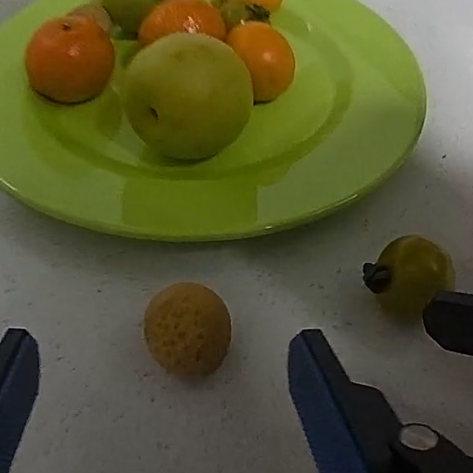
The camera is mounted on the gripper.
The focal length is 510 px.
the green apple at <184, 87> z distance from camera - 177 millimetres
the green plate range from camera - 203 millimetres
d(the large orange at <69, 54>, the green plate at <309, 151>) - 113 millimetres
